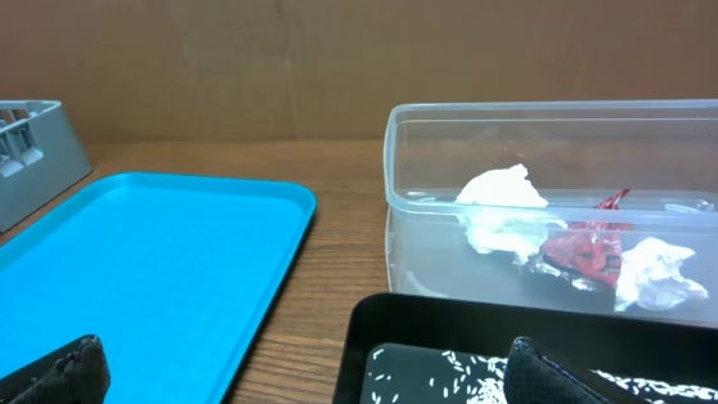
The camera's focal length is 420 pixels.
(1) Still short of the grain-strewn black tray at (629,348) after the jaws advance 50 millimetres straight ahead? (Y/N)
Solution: Y
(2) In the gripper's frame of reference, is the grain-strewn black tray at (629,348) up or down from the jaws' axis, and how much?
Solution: down: 11.6 centimetres
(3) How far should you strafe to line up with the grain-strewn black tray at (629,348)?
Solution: right: 20.3 centimetres
